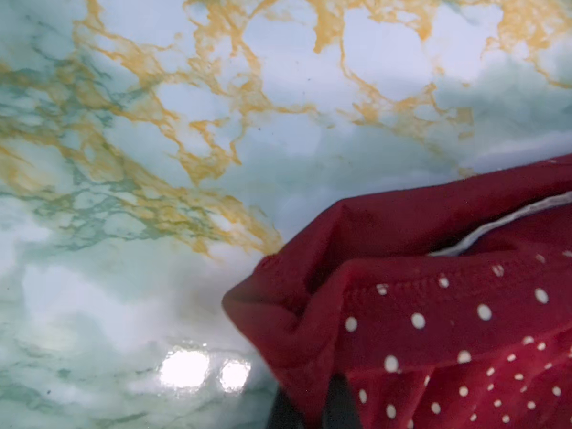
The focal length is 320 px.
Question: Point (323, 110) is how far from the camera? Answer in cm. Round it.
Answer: About 11 cm.

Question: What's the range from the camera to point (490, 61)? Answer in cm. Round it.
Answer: Somewhere near 11 cm.

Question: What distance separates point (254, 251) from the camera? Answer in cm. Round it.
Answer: Approximately 12 cm.

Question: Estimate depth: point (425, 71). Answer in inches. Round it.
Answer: Depth: 4 in.

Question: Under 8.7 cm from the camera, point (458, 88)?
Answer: No.

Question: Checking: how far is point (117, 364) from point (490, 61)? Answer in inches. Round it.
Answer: 7 in or so.

